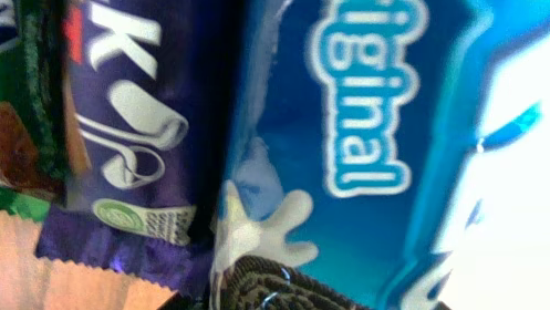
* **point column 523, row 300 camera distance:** 4 inches
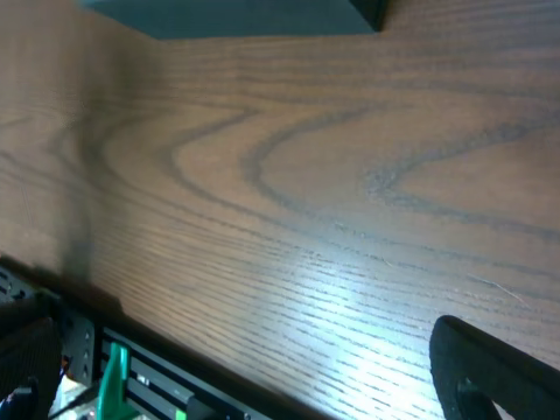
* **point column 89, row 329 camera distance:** 14 inches
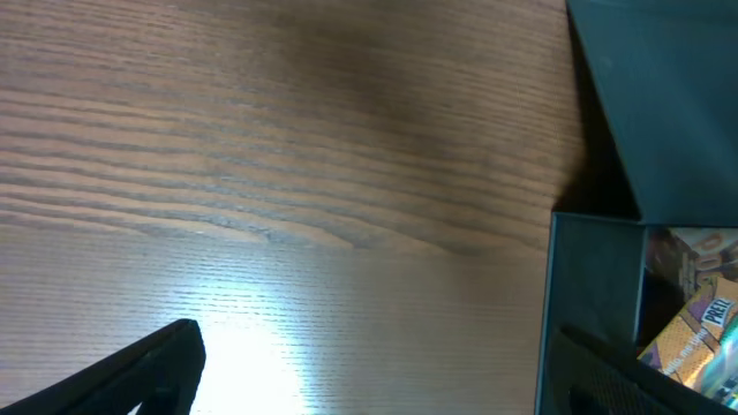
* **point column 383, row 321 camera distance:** 11 inches
